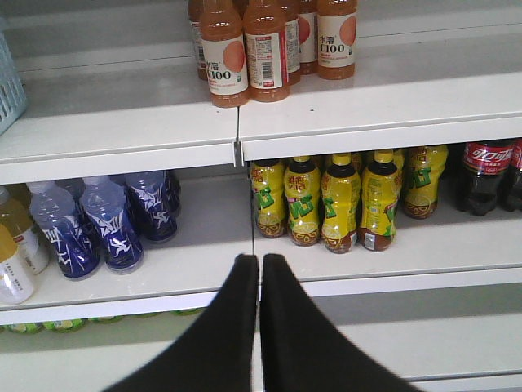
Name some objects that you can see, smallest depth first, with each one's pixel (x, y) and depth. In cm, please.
brown bottle: [221, 25], 57.7 cm
brown bottle: [263, 20], 58.1 cm
amber bottle white label: [225, 60], 59.9 cm
amber bottle white label: [267, 60], 60.7 cm
brown bottle: [336, 21], 64.3 cm
amber bottle white label: [336, 34], 65.5 cm
yellow bottle: [380, 180], 67.1 cm
brown bottle: [307, 15], 67.4 cm
yellow bottle: [341, 183], 67.6 cm
amber bottle white label: [307, 22], 68.0 cm
brown bottle: [291, 73], 68.7 cm
brown bottle: [192, 16], 69.6 cm
yellow bottle: [302, 176], 70.0 cm
yellow bottle: [13, 216], 71.0 cm
yellow bottle: [267, 176], 73.4 cm
yellow bottle: [426, 164], 74.6 cm
dark cola bottle: [483, 168], 75.5 cm
dark cola bottle: [510, 187], 78.7 cm

